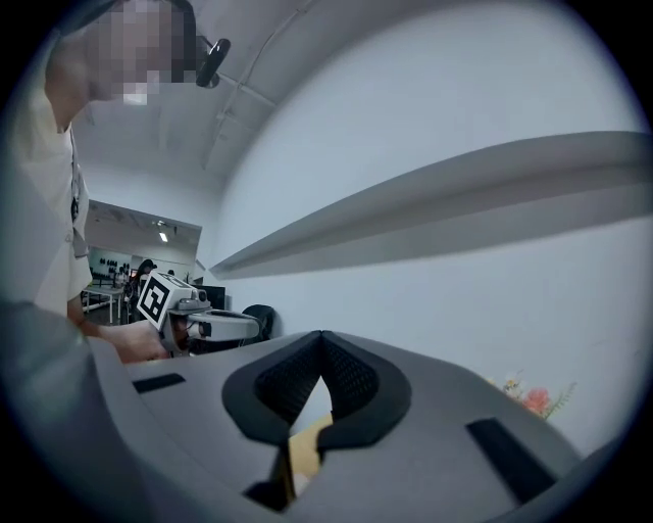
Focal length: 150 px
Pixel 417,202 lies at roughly 404 mm from the camera.
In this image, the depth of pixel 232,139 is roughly 1727 mm.
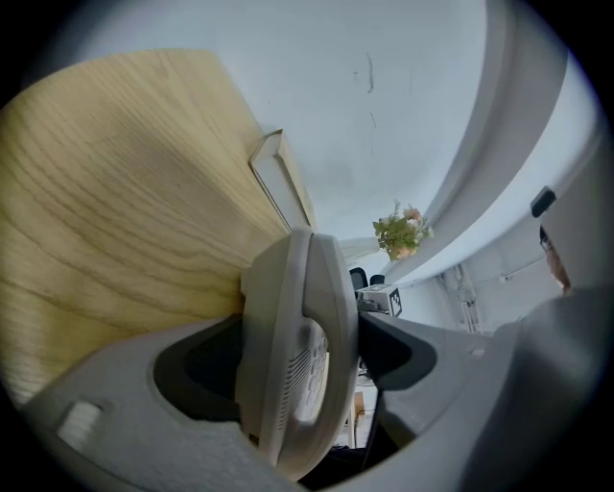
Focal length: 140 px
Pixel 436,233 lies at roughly 747 mm from the camera.
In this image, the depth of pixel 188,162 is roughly 83 mm.
